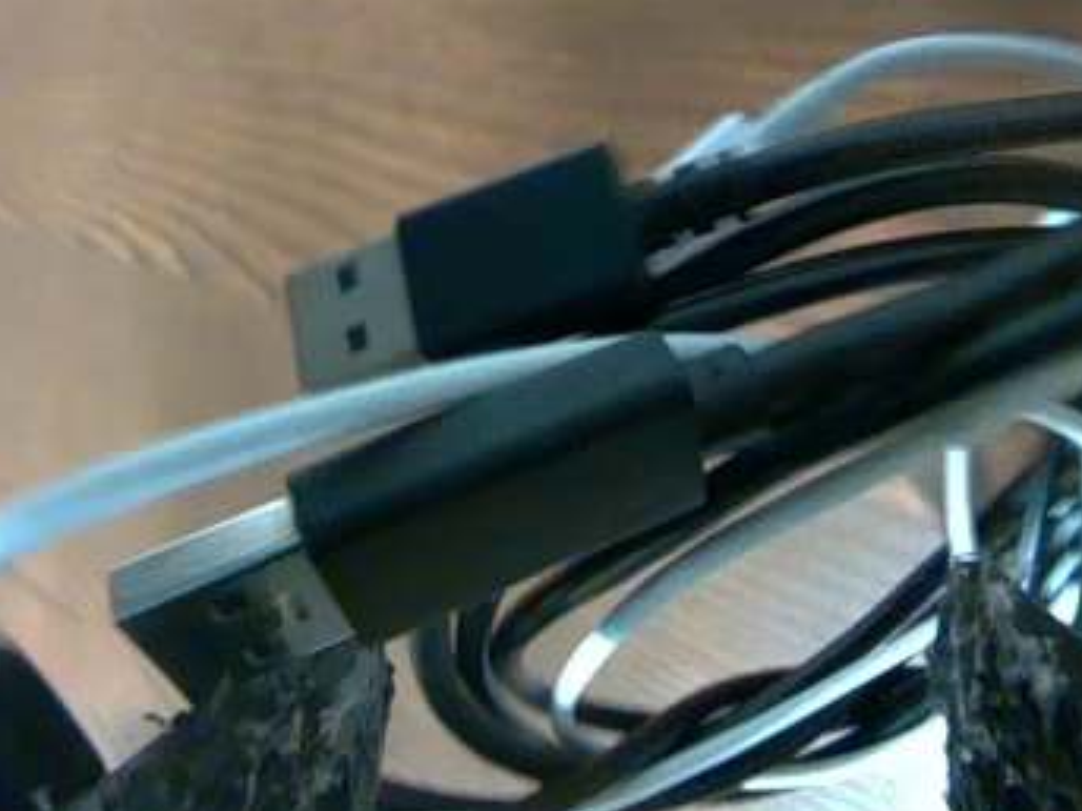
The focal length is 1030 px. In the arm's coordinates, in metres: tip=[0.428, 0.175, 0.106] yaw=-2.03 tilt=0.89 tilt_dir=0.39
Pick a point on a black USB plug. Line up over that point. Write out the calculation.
Black USB plug: pixel (506, 266)
Where the gripper would land: (1058, 567)
Error right in the image ≈ -0.003 m
Error up in the image ≈ 0.038 m
Image right, in the arm's axes = (cos(yaw), sin(yaw)) = (cos(-2.03), sin(-2.03)) = (-0.443, -0.896)
Image up, in the arm's axes = (-sin(yaw), cos(yaw)) = (0.896, -0.443)
Move = error right · image right + error up · image up = -0.003 · (-0.443, -0.896) + 0.038 · (0.896, -0.443) = (0.035, -0.014) m
New position = tip + move = (0.428, 0.175) + (0.035, -0.014) = (0.463, 0.161) m
Distance to move = √(0.035² + (-0.014)²) = 0.038 m
Lined up before the move (within 0.02 m)? 0.038 ≥ 0.02, so no
